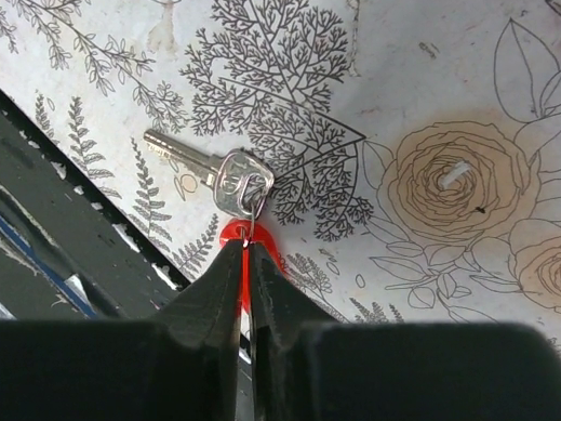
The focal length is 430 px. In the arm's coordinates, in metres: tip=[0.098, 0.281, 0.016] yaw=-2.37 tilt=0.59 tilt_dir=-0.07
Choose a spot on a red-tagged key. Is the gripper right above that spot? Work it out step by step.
Red-tagged key: at (237, 228)
Spot straight below the gripper: (256, 238)
Gap right in the picture ≈ -0.006 m
Gap up in the picture ≈ 0.004 m
Picture right, in the arm's axes = (cos(yaw), sin(yaw)) = (cos(-2.37), sin(-2.37)) = (-0.717, -0.697)
Picture up, in the arm's axes = (-sin(yaw), cos(yaw)) = (0.697, -0.717)
Move = gap right × picture right + gap up × picture up = -0.006 × (-0.717, -0.697) + 0.004 × (0.697, -0.717) = (0.007, 0.001) m
Goal = tip + move = (0.098, 0.281) + (0.007, 0.001) = (0.105, 0.282) m
Length of the move = √(0.007² + 0.001²) = 0.007 m
Lined up (within 0.02 m)? 0.007 < 0.02, so yes
